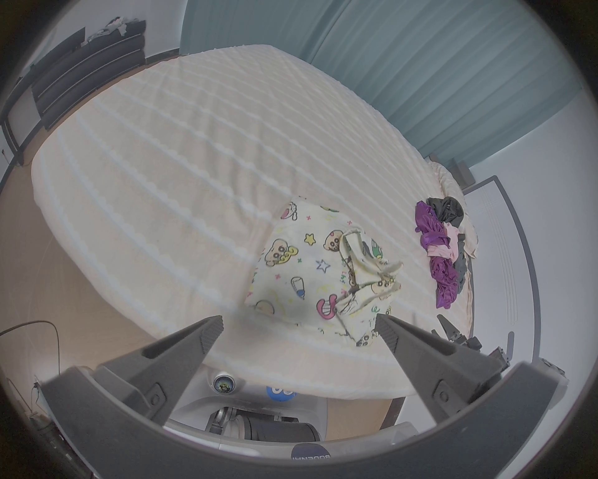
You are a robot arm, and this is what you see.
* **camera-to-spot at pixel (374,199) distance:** 0.442m
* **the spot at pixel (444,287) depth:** 0.461m
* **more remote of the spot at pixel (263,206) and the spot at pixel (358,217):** the spot at pixel (358,217)
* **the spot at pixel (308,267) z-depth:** 0.247m
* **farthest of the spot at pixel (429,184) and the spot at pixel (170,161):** the spot at pixel (429,184)
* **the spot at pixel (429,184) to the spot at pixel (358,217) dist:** 0.784m
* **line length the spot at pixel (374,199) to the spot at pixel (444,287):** 0.441m
